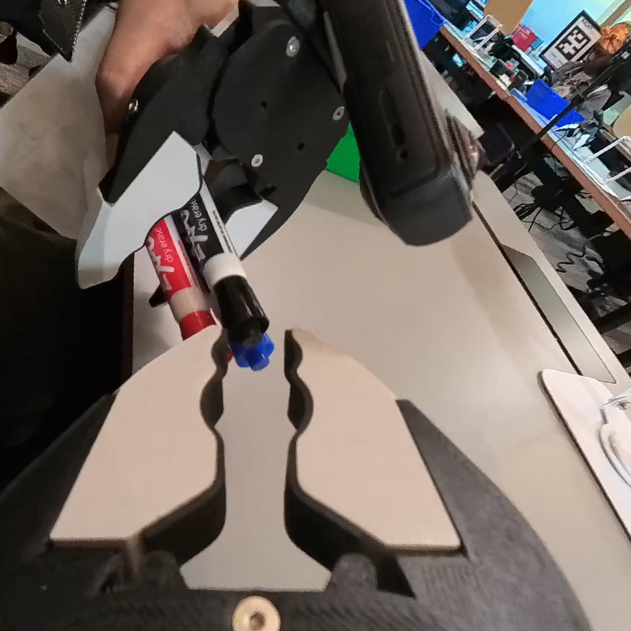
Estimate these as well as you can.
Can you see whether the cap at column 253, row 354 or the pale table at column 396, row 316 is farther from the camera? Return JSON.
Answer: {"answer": "pale table"}
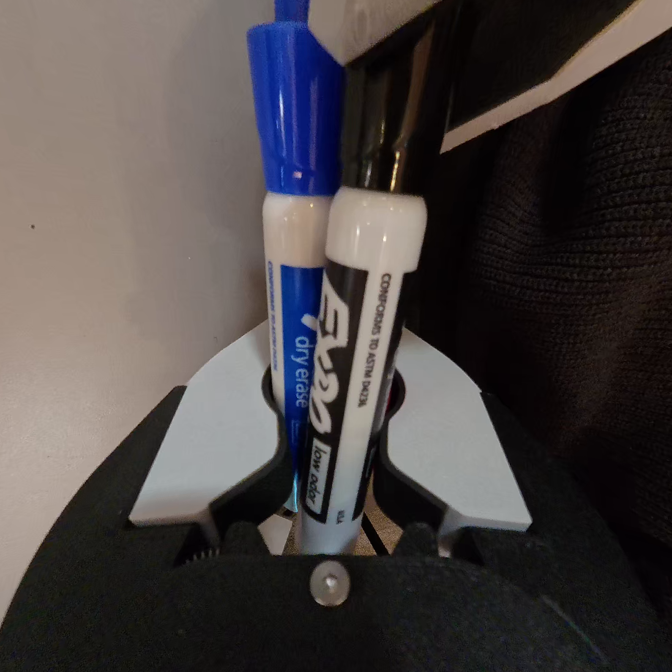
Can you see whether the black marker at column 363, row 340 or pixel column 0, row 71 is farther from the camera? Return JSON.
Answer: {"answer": "pixel column 0, row 71"}
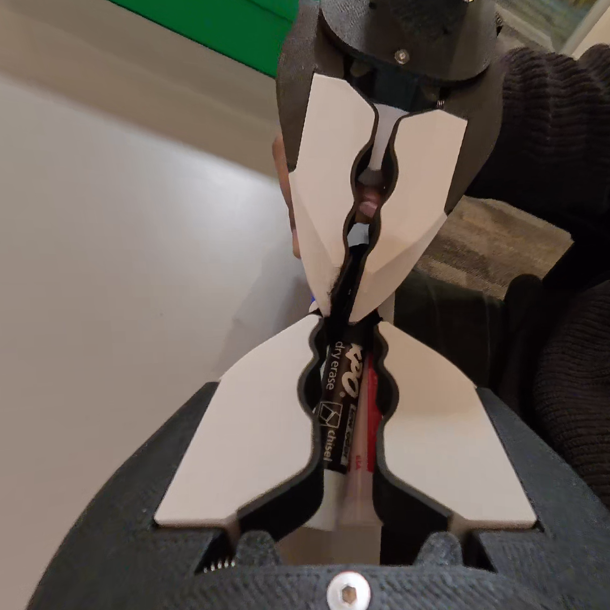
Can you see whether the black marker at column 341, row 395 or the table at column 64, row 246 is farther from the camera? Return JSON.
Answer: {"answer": "table"}
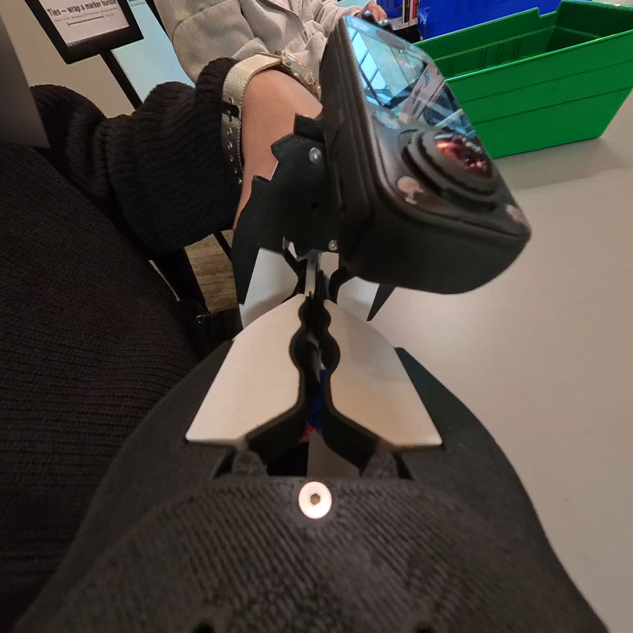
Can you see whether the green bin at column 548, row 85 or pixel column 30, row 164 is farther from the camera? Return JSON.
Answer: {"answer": "green bin at column 548, row 85"}
